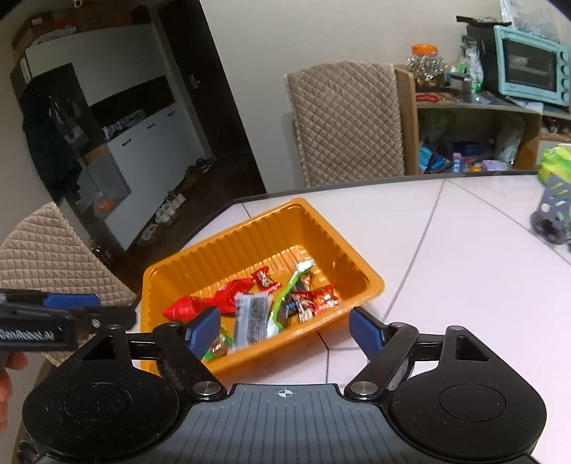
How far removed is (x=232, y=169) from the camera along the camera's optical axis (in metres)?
2.703

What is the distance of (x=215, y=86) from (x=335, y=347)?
3011 millimetres

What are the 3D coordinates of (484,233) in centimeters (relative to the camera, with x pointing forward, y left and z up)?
(33.5, -31.4, 2.1)

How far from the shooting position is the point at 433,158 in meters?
0.893

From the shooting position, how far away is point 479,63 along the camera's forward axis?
674 millimetres

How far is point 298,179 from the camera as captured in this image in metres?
1.474

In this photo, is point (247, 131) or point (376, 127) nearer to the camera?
point (376, 127)

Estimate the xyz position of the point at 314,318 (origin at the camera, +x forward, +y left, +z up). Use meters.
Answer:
(0.243, -0.028, -0.067)

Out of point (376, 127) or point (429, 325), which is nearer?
point (429, 325)

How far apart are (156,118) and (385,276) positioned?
8.945 ft

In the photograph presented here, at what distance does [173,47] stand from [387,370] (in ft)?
11.110

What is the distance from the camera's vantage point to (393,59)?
88.8cm

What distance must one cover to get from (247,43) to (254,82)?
0.210m

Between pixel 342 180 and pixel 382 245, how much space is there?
80.2 centimetres

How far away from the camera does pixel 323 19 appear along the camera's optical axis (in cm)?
83.5

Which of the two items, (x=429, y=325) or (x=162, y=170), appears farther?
(x=162, y=170)

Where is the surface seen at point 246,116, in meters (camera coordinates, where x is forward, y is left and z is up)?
(1.250, 0.197, 0.670)

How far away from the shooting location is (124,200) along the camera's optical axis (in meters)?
1.948

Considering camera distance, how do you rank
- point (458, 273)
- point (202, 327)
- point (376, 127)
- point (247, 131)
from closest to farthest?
1. point (202, 327)
2. point (458, 273)
3. point (376, 127)
4. point (247, 131)

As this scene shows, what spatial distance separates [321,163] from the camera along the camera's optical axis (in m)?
1.085

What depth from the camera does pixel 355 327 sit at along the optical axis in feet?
0.411

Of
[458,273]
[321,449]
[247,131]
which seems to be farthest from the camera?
[247,131]

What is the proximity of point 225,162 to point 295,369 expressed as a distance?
2.962 meters
